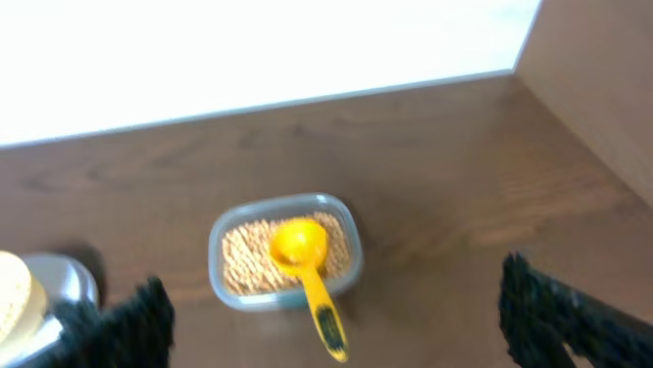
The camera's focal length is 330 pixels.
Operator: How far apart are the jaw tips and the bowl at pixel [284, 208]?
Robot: 304 mm
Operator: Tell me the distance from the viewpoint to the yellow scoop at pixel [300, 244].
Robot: 381 mm
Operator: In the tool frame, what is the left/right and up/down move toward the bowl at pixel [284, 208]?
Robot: 48 mm left, 121 mm down
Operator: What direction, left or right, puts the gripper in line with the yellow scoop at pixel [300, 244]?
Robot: Left
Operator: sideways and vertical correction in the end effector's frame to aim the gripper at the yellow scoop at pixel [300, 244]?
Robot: 28 mm left, 152 mm down
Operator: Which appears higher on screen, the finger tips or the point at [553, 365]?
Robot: The finger tips
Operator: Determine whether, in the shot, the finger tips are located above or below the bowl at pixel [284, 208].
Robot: Below
